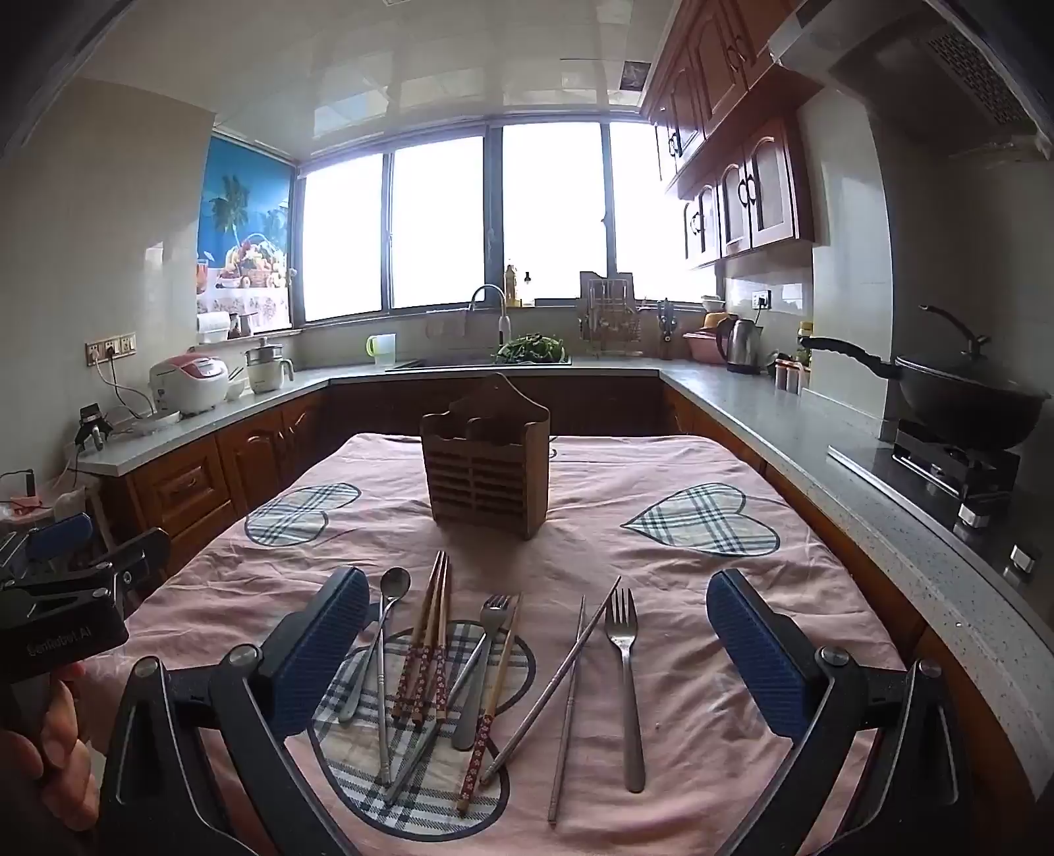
Which lies at a shorter distance from the camera: the fork at (620,616) or the wooden holder at (488,447)?
=> fork
I'd like the distance from the camera to the rice cooker at (195,378). In centimeters, please. Leave out the unit.
=> 100.3
How far apart are the rice cooker at (195,378) and the fork at (620,616) in real space, point to point? In centimeters, please. Leave out the unit.
=> 145.5
What's the range from the camera to the cloth at (660,512)? In centimeters, please. Leave out the unit.
=> 52.3
Compared to 9.1 cm, is the wooden holder at (488,447) wider? (yes/no)
=> yes
